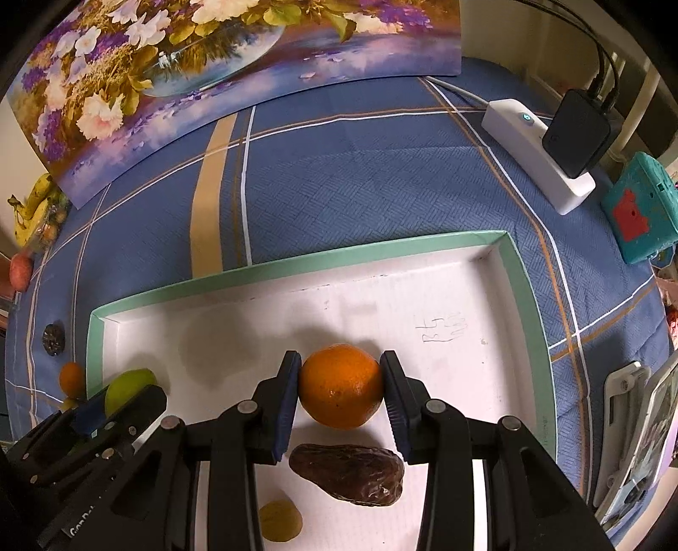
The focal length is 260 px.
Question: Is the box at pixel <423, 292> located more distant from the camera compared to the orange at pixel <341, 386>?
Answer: Yes.

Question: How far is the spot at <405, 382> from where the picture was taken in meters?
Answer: 0.091

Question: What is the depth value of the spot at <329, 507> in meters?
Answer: 0.107

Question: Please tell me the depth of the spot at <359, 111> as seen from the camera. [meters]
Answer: 0.196

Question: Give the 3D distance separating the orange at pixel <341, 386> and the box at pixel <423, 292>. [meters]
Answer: 0.073

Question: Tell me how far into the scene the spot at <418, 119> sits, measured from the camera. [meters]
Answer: 0.187

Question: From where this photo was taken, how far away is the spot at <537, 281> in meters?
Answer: 0.129

